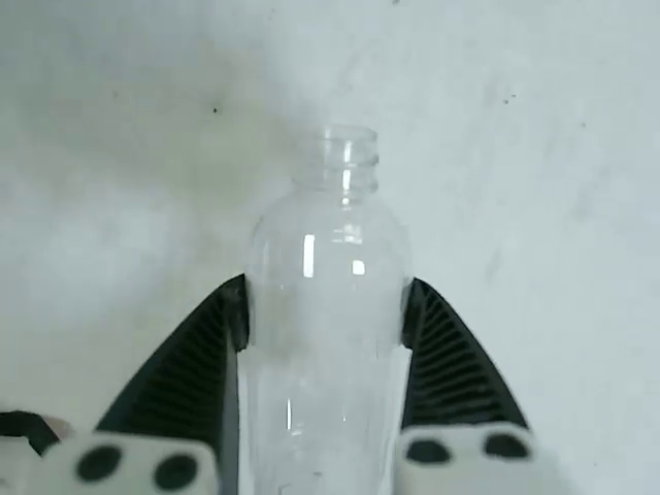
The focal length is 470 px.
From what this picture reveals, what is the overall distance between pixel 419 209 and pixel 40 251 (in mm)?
128

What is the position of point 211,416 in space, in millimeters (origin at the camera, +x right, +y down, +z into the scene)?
(-21, 33, 89)

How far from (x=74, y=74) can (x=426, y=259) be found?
0.13m

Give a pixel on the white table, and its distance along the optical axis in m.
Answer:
[536,124], 0.159 m

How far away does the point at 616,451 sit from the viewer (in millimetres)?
221

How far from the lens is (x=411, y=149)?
157 mm

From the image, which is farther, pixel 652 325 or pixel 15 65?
pixel 652 325

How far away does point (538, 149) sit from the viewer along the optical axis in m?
0.16

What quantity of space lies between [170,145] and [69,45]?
0.04 m

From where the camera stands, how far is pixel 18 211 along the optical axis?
0.15 metres

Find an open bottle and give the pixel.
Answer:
(328,249)

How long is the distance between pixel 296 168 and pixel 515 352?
118 mm

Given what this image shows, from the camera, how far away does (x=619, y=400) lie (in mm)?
209

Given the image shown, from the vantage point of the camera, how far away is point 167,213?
0.15 meters

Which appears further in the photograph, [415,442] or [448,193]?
[448,193]

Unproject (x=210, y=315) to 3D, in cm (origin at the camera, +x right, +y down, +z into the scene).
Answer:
(-2.8, 1.8, 11.7)

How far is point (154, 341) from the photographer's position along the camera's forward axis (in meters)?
0.17

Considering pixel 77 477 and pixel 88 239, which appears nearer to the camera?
pixel 77 477

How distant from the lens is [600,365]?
20.0cm
